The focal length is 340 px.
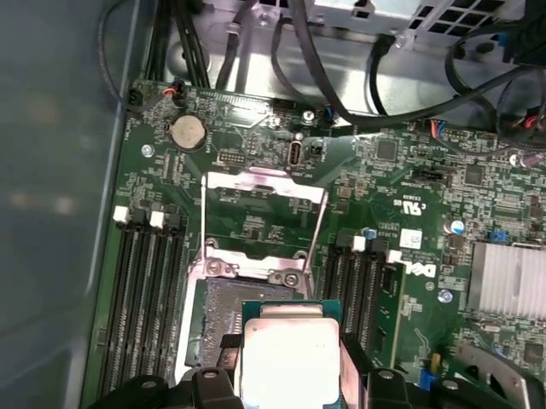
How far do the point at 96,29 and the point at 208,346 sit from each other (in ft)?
0.594

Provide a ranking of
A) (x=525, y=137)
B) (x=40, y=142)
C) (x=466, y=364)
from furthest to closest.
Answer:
(x=525, y=137) > (x=466, y=364) > (x=40, y=142)

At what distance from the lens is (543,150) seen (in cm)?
21.3

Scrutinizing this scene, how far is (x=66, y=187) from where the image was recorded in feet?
0.522

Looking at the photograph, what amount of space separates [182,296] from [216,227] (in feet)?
0.152

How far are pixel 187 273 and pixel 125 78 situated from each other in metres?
0.123

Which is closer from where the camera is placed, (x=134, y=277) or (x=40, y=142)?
(x=40, y=142)

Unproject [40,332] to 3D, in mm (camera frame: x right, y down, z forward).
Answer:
(-107, 58, 155)

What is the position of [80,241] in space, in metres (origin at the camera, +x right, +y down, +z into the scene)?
(-0.102, 0.018, 0.179)

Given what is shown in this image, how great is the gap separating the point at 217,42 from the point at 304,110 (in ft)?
0.257

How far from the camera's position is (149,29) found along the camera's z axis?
0.731ft

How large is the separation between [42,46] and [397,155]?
0.189 metres

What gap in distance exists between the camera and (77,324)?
18.6 cm

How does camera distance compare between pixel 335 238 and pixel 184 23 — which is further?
pixel 184 23

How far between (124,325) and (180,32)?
18.7 cm

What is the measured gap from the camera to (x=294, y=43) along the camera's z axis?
0.740 feet

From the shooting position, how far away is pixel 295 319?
14.8 cm

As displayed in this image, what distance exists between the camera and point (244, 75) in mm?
225

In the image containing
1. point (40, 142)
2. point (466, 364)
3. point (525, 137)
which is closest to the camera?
point (40, 142)

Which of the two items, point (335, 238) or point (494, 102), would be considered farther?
point (494, 102)

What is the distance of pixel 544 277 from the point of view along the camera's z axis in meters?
0.204

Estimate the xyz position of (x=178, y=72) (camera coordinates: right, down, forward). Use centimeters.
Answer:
(-6.2, -9.0, 22.4)

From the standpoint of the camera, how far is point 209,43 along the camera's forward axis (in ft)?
0.746
